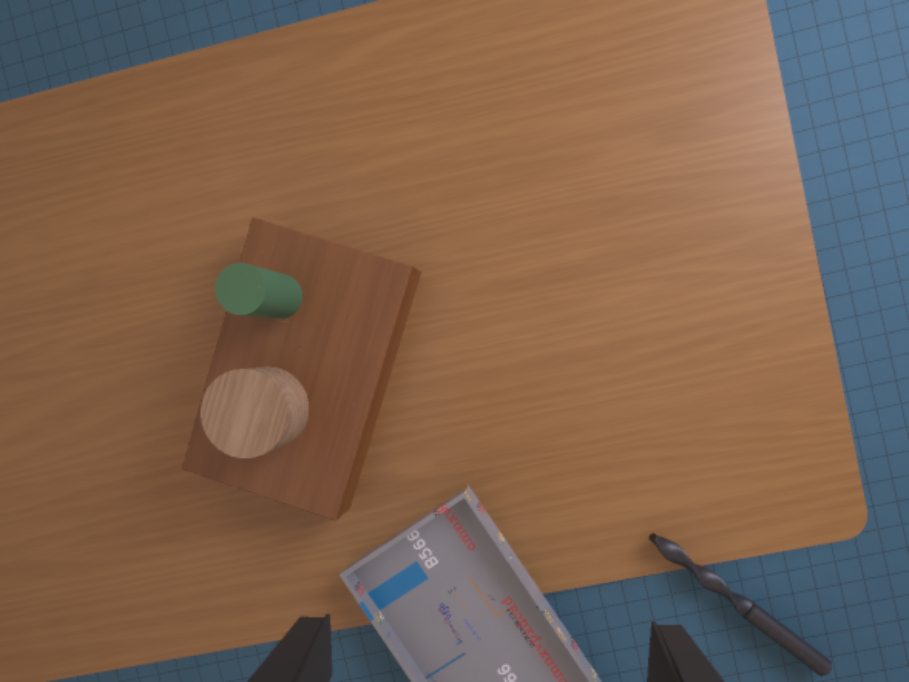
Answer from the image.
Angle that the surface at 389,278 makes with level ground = 0°
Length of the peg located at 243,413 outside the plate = 0.8 inches
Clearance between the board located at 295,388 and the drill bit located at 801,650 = 4.9 inches
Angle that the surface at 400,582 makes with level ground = 0°
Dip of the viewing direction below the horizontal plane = 82°
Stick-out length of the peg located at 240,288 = 1.3 inches
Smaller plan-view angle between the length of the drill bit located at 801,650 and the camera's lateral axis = 37°
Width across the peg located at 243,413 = 1.3 inches
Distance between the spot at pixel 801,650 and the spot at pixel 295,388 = 9.0 inches
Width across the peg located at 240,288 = 0.7 inches
